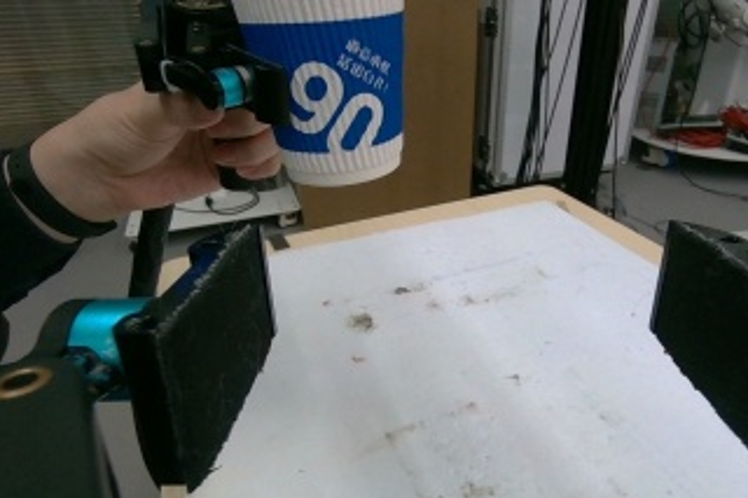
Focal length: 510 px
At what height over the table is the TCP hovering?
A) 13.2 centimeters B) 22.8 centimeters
B

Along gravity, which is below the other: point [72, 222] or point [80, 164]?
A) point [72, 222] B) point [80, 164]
A

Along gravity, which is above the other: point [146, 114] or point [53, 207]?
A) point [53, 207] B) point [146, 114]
B

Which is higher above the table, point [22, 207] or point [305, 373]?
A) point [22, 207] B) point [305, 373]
A

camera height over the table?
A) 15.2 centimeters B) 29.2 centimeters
B

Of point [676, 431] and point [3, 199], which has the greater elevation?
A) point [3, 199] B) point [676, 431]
A

